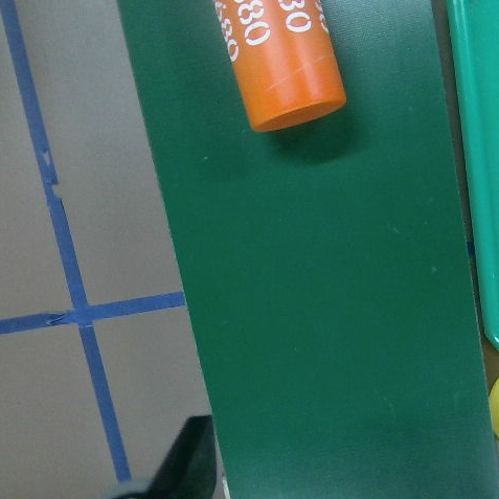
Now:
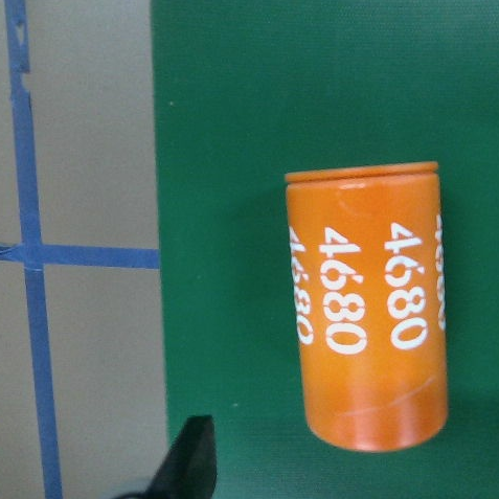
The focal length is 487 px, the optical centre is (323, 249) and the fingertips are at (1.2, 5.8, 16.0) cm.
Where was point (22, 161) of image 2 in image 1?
[63, 248]
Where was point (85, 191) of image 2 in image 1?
[114, 260]
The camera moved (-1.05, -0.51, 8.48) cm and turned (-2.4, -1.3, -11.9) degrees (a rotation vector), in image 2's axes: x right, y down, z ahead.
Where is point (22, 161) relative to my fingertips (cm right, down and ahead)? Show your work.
In image 1: (63, 248)
Lens distortion: small
With the camera's turn undone = (63, 248) rotated by (2.4, 1.3, 11.9) degrees = (84, 176)
Disparity in x = 84 − 22 = 62 px
Pixels from centre = 84 − 323 = -239 px
Depth = (focal length × move right − pixels from centre × move ahead) / disparity = (487 × (-1.05) − (-239) × 8.48) / 62 = (-511.35 − (-2026.72)) / 62 = 1515.37 / 62 = 24.4 cm
Right of the camera = (x − centre x) × depth / focal length = (22 − 323) × 24.4 / 487 = -15.1 cm
Down from the camera = (y − centre y) × depth / focal length = (161 − 249) × 24.4 / 487 = -4.4 cm
Offset = (right, down, depth) − fingertips = (-15.1, -4.4, 24.4) − (1.2, 5.8, 16.0) = (-16.3, -10.2, 8.4) cm
Would the fingertips close on that exact spot? no
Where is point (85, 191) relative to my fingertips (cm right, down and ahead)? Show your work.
In image 1: (114, 260)
Lens distortion: small
With the camera's turn undone = (114, 260) rotated by (2.4, 1.3, 11.9) degrees = (131, 198)
Disparity in x = 131 − 85 = 46 px
Pixels from centre = 131 − 323 = -192 px
Depth = (focal length × move right − pixels from centre × move ahead) / disparity = (487 × (-1.05) − (-192) × 8.48) / 46 = (-511.35 − (-1628.16)) / 46 = 1116.81 / 46 = 24.3 cm
Right of the camera = (x − centre x) × depth / focal length = (85 − 323) × 24.3 / 487 = -11.9 cm
Down from the camera = (y − centre y) × depth / focal length = (191 − 249) × 24.3 / 487 = -2.9 cm
Offset = (right, down, depth) − fingertips = (-11.9, -2.9, 24.3) − (1.2, 5.8, 16.0) = (-13.1, -8.7, 8.3) cm
Would the fingertips close on that exact spot? no
